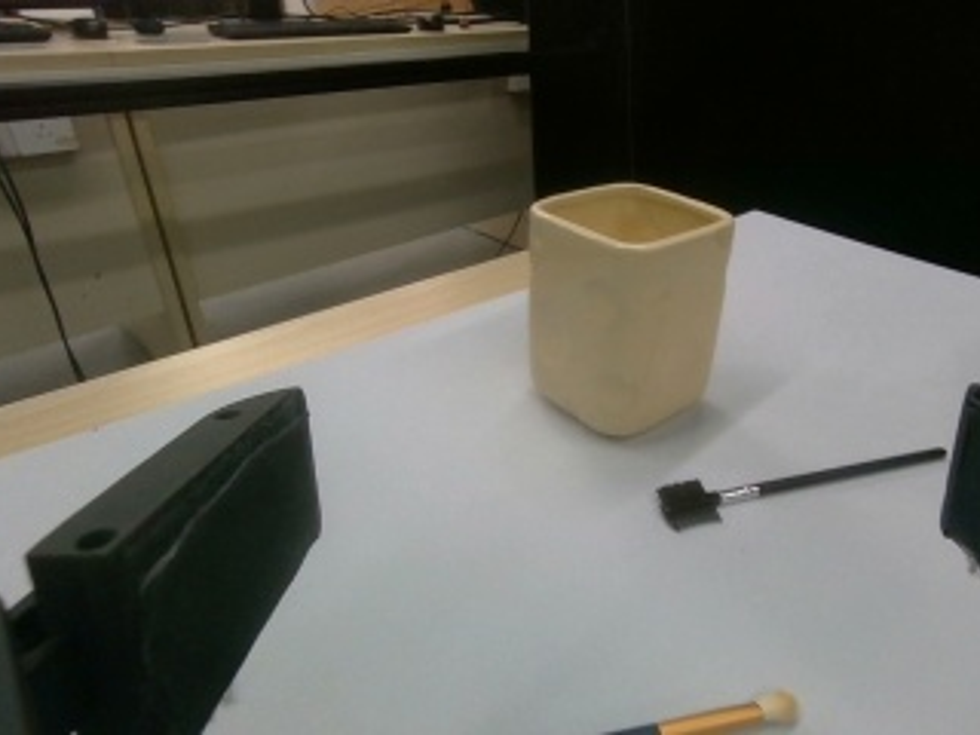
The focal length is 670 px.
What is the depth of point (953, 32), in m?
0.866
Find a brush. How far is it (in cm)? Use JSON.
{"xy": [687, 503], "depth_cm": 30.4}
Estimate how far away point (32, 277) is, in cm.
117.5
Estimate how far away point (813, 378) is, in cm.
41.0
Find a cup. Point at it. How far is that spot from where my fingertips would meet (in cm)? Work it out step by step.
Where the fingertips would meet: at (617, 412), depth: about 11.4 cm
Cup: at (663, 264), depth: about 29.8 cm
Ahead = object depth - fingertip depth = 29.8 - 11.4 = 18.4 cm
Right of the fingertips: about 3.6 cm
Down from the fingertips: about -5.4 cm
Straight-line distance = sqrt(ahead^2 + right^2 + down^2) = sqrt(18.4^2 + 3.6^2 + (-5.4)^2) = 19.5 cm
